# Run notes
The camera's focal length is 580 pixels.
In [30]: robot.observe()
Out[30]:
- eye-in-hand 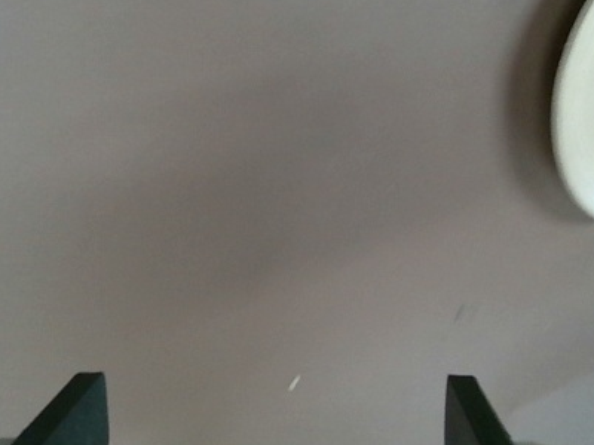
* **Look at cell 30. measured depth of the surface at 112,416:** 0.487 m
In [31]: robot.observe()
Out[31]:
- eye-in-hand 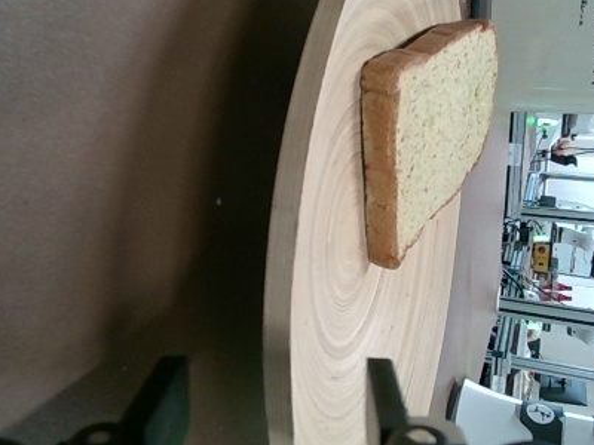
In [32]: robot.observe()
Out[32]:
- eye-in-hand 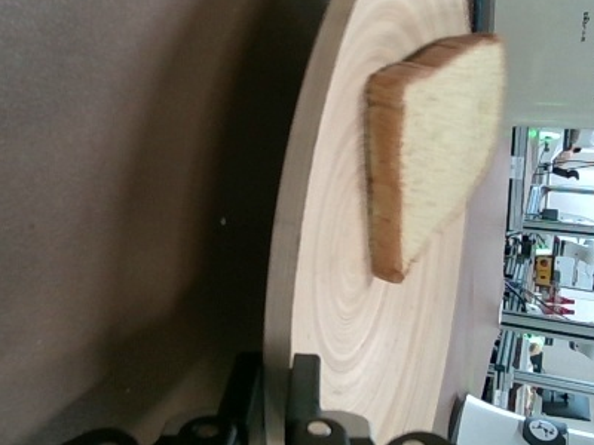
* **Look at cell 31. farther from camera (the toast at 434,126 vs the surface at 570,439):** the surface at 570,439
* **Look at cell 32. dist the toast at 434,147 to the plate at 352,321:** 0.099 m
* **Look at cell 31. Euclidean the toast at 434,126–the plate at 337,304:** 0.105 m
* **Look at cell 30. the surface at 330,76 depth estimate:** 0.448 m
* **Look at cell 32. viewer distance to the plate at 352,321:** 0.288 m
